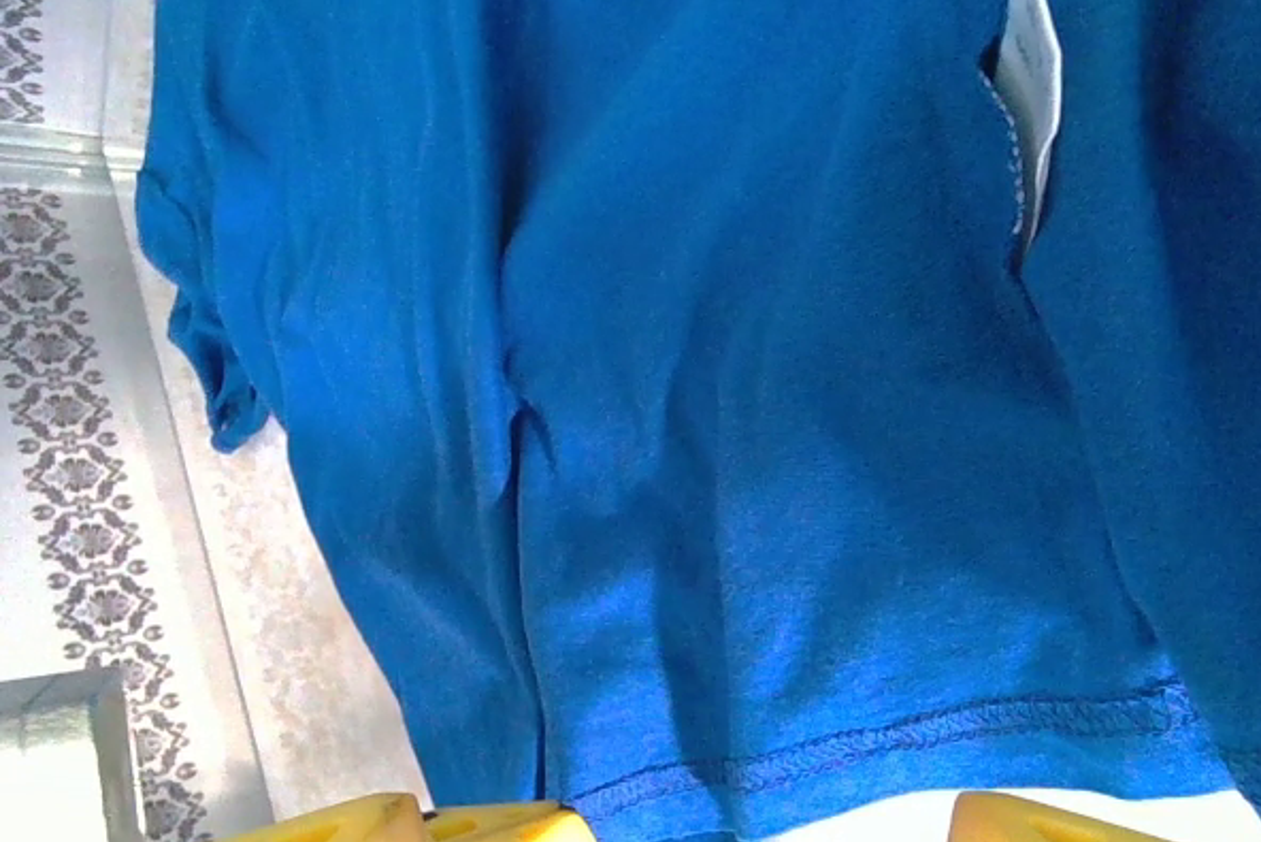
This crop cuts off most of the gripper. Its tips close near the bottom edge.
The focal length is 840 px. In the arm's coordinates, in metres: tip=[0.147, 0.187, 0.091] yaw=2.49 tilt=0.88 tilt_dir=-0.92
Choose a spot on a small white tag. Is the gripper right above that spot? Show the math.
Small white tag: at (1034, 62)
Spot straight below the gripper: (1037, 648)
Gap right in the image ~ -0.002 m
Gap up in the image ~ 0.090 m
Image right, in the arm's axes = (cos(yaw), sin(yaw)) = (cos(2.49), sin(2.49)) = (-0.795, 0.606)
Image up, in the arm's axes = (-sin(yaw), cos(yaw)) = (-0.606, -0.795)
Move = gap right * image right + gap up * image up = -0.002 * (-0.795, 0.606) + 0.090 * (-0.606, -0.795) = (-0.053, -0.073) m
Target = tip + move = (0.147, 0.187) + (-0.053, -0.073) = (0.094, 0.114) m
Distance to move = sqrt((-0.053)**2 + (-0.073)**2) = 0.090 m
Lined up (within 0.02 m)? 0.090 >= 0.02, so no
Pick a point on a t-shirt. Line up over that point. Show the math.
T-shirt: at (746, 425)
Spot straight below the gripper: (1037, 648)
Gap right in the image ~ -0.061 m
Gap up in the image ~ 0.033 m
Image right, in the arm's axes = (cos(yaw), sin(yaw)) = (cos(2.49), sin(2.49)) = (-0.795, 0.606)
Image up, in the arm's axes = (-sin(yaw), cos(yaw)) = (-0.606, -0.795)
Move = gap right * image right + gap up * image up = -0.061 * (-0.795, 0.606) + 0.033 * (-0.606, -0.795) = (0.028, -0.063) m
Target = tip + move = (0.147, 0.187) + (0.028, -0.063) = (0.175, 0.124) m
Distance to move = sqrt(0.028**2 + (-0.063)**2) = 0.069 m
Already lined up (within 0.02 m)? 0.069 >= 0.02, so no
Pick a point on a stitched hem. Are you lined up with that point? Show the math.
Stitched hem: at (895, 734)
Spot straight below the gripper: (1037, 648)
Gap right in the image ~ -0.026 m
Gap up in the image ~ -0.026 m
Image right, in the arm's axes = (cos(yaw), sin(yaw)) = (cos(2.49), sin(2.49)) = (-0.795, 0.606)
Image up, in the arm's axes = (-sin(yaw), cos(yaw)) = (-0.606, -0.795)
Move = gap right * image right + gap up * image up = -0.026 * (-0.795, 0.606) + (-0.026) * (-0.606, -0.795) = (0.036, 0.005) m
Target = tip + move = (0.147, 0.187) + (0.036, 0.005) = (0.183, 0.192) m
Distance to move = sqrt(0.036**2 + 0.005**2) = 0.036 m
Lined up (within 0.02 m)? 0.036 >= 0.02, so no
